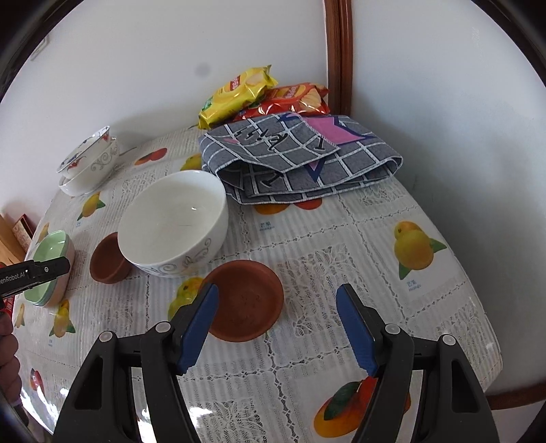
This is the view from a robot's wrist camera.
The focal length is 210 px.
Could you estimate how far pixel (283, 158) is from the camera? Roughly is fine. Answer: 0.26 metres
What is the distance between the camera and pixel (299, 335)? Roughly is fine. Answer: 0.16 metres
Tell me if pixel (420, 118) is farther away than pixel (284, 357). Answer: yes
